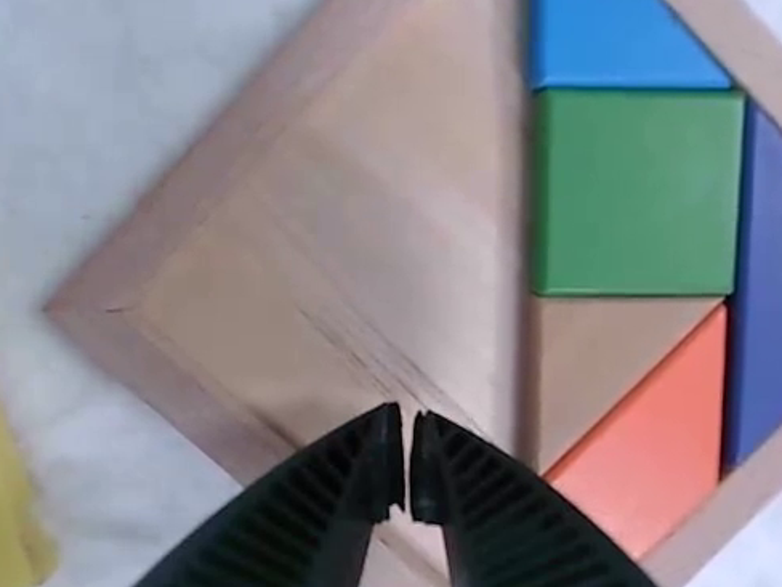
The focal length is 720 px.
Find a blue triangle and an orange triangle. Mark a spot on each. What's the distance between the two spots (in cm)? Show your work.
Blue triangle: at (604, 12), depth ≈ 12.2 cm
Orange triangle: at (636, 453), depth ≈ 13.2 cm
Gap in the image plane ≈ 7.6 cm
Depth gap = 13.2 - 12.2 = 1.0 cm
Straight-line distance = sqrt(gap in the image plane^2 + depth gap^2) = sqrt(7.6^2 + 1.0^2) = 7.7 cm
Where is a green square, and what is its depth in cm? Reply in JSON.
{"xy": [636, 186], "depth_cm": 12.5}
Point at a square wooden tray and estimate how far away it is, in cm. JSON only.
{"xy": [343, 228], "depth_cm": 13.0}
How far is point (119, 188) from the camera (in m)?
0.128
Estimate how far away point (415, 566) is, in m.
0.138
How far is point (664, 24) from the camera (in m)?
0.123
